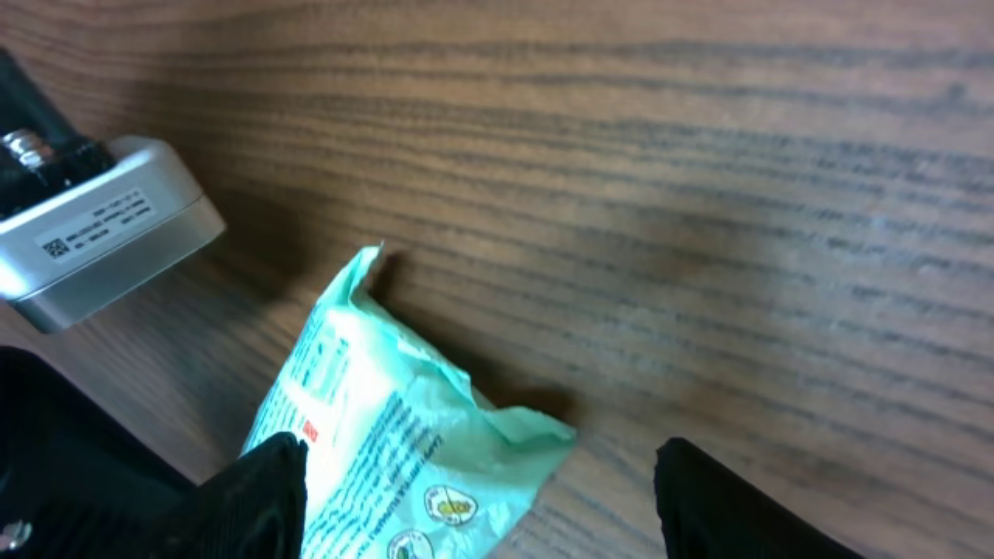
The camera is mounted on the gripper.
Operator: Going by the photo, to move the label to where the green packet is, would you go right or left?
a. left
b. right
Robot: b. right
Operator: To get to the green packet, what vertical direction in the photo does the label need to move in?
a. up
b. down
Robot: b. down
